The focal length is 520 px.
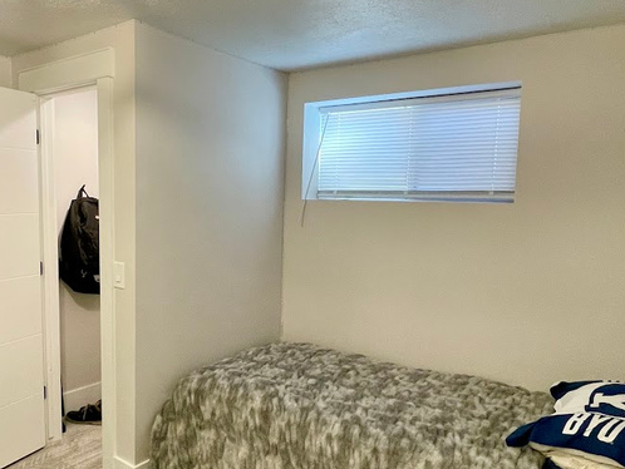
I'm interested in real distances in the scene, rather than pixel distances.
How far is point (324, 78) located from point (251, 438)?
2159mm

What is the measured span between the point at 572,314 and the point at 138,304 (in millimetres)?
2081

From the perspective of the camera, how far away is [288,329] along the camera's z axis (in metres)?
3.50

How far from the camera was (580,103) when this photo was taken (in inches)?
104

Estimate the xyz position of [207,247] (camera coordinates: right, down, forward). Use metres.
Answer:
(-0.61, 0.08, 2.88)

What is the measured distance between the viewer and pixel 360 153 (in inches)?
131

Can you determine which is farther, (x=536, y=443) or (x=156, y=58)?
(x=156, y=58)

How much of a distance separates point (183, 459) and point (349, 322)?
1.29m

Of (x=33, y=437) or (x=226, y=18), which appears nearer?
(x=226, y=18)

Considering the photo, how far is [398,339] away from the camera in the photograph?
3.12 metres

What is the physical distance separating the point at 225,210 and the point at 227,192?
0.34ft

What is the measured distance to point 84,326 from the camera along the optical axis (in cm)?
353

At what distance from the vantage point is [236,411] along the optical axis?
7.96ft

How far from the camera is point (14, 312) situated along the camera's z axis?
9.15 feet

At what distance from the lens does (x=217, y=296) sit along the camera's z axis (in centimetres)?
298

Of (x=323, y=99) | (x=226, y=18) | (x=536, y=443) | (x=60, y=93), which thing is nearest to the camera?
(x=536, y=443)

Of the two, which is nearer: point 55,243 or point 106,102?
point 106,102

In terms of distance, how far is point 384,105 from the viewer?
10.7ft

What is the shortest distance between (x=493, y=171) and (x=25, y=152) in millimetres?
2570

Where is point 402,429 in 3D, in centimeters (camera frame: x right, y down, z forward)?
(34, 80, 216)

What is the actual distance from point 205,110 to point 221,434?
167cm

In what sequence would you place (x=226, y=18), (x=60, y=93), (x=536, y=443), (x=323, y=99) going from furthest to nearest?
(x=323, y=99)
(x=60, y=93)
(x=226, y=18)
(x=536, y=443)

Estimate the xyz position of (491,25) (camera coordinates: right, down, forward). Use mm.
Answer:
(774, -933, 2541)
